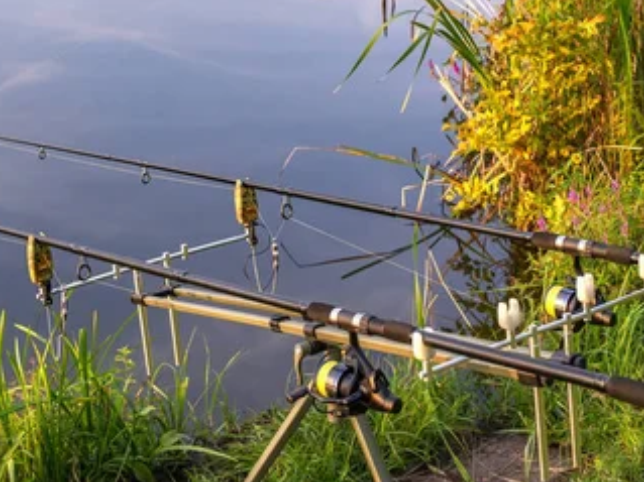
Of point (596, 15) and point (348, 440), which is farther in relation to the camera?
point (596, 15)

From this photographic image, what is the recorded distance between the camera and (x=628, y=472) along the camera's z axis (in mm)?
4398

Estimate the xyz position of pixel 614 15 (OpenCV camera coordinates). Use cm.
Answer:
(154, -118, 688)

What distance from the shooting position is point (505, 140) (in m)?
6.93

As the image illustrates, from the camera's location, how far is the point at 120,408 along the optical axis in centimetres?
501

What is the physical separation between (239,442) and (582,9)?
3253 mm

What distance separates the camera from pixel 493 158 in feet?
26.1

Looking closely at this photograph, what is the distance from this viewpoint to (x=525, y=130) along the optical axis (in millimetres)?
6847

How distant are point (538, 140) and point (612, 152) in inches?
15.9

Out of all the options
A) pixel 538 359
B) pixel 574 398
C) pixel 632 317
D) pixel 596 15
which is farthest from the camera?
pixel 596 15

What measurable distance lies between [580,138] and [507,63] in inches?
28.7

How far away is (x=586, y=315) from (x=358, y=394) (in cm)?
130

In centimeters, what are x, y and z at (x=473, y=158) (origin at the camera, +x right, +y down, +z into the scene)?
(97, -53, 839)

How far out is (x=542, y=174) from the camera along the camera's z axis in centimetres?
708

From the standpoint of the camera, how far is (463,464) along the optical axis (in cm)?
474

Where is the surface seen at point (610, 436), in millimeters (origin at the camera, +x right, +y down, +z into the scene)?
(1067, 723, 4773)

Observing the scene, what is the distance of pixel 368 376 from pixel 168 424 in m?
2.42

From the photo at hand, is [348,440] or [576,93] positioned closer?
[348,440]

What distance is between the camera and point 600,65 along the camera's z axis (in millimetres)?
6840

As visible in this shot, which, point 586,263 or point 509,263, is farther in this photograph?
point 509,263

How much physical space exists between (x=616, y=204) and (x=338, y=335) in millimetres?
3323

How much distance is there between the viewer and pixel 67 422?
15.8ft

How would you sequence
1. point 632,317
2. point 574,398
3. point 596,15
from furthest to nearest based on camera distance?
1. point 596,15
2. point 632,317
3. point 574,398
